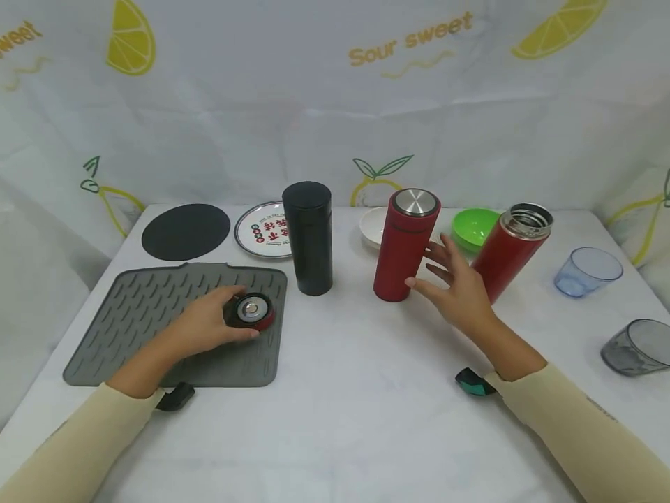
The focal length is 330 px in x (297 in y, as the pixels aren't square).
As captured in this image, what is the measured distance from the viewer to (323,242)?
48.9 centimetres

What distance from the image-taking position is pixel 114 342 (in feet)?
1.688

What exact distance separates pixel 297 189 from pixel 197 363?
0.324 metres

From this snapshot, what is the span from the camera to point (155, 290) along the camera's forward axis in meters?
0.580

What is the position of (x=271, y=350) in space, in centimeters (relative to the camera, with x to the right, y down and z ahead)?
(-10.0, 17.1, 50.6)

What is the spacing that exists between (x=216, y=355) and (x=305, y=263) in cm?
20.7

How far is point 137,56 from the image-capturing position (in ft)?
1.537

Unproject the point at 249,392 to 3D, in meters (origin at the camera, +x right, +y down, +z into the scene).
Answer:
(-0.122, 0.224, 0.464)

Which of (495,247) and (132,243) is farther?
(132,243)

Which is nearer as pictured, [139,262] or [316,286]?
[316,286]

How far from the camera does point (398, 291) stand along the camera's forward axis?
54.3 centimetres

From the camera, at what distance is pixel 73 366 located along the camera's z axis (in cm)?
48.2

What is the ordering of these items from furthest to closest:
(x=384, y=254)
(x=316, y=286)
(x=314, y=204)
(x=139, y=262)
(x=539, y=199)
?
(x=539, y=199)
(x=139, y=262)
(x=316, y=286)
(x=384, y=254)
(x=314, y=204)

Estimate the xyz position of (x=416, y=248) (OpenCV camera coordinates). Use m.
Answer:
(0.117, -0.005, 0.472)

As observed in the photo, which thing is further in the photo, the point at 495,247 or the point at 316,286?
the point at 316,286

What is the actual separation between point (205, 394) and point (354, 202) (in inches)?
19.11

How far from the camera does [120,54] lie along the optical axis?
46.8 cm

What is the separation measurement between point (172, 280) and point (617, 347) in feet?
2.338

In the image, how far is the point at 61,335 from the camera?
52.3 centimetres

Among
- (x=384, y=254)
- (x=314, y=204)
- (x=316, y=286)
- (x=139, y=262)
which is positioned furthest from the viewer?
(x=139, y=262)

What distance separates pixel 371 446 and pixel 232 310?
0.960ft

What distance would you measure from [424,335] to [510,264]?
17.4 centimetres

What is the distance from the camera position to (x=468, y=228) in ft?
2.064
